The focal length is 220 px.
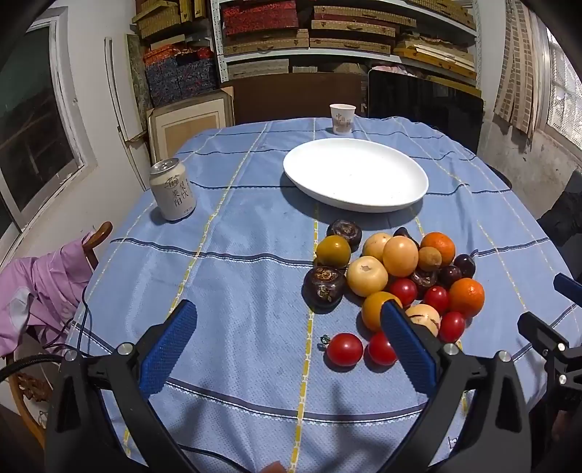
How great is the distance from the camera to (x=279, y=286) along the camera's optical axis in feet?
0.77

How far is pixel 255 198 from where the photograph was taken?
1.172 feet

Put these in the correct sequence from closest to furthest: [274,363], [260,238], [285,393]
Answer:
1. [285,393]
2. [274,363]
3. [260,238]

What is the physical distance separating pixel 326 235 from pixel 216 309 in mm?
153

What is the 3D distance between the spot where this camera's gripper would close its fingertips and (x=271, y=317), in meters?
0.09

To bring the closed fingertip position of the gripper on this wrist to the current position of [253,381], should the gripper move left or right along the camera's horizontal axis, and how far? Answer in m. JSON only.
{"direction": "left", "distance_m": 0.029}

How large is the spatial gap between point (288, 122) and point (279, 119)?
727 millimetres

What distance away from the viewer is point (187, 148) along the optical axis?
56.3 centimetres

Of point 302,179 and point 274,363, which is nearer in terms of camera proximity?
point 274,363

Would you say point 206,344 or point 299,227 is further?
point 299,227

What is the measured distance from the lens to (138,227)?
0.32 metres

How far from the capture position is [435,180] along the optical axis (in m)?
0.38

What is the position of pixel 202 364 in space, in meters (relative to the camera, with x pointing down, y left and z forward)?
(0.114, 0.078, 0.173)

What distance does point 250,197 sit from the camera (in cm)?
36.2

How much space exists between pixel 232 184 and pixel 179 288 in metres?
0.23

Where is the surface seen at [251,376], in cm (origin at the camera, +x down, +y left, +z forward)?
(11.8, 3.1, 16.6)

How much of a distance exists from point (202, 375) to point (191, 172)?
1.338 ft

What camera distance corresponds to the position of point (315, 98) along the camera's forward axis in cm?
119.5

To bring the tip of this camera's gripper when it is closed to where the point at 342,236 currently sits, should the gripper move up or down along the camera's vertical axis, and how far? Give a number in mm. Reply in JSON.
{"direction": "up", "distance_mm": 39}

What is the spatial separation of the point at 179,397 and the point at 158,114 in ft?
5.43

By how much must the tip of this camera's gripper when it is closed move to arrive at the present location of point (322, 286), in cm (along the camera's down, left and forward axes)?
(1.0, -3.3, 7.8)

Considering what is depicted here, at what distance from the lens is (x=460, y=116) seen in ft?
3.48

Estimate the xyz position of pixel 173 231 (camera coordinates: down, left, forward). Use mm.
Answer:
(-12, 175, 312)

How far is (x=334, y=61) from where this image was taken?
3.605 feet

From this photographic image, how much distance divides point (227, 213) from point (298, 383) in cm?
26.0

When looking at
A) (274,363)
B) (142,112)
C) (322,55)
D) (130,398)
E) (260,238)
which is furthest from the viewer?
(142,112)

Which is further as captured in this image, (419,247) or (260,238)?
(260,238)
